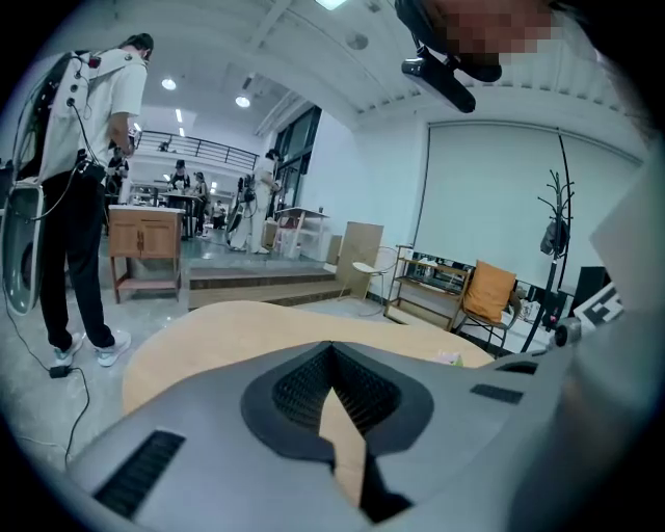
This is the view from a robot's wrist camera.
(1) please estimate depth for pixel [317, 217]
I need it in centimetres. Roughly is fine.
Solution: 274 cm
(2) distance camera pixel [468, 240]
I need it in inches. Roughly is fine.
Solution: 55 in
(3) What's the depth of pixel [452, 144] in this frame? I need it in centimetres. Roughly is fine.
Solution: 138 cm
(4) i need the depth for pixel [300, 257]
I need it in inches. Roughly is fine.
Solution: 103 in
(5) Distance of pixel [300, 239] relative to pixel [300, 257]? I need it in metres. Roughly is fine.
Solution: 0.31 m
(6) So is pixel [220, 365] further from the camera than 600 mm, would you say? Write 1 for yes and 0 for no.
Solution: 0
